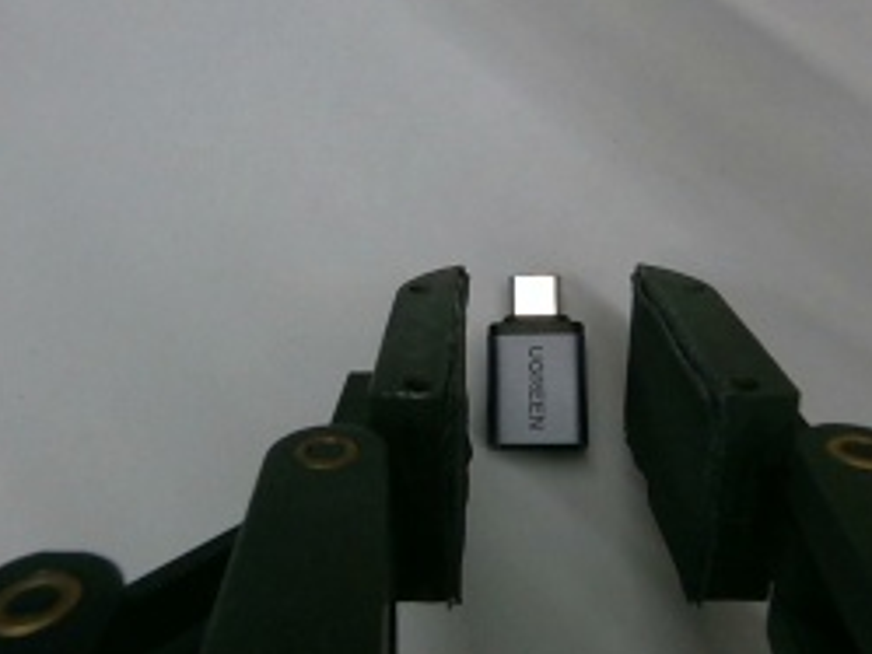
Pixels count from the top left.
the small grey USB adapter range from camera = 0.11 m
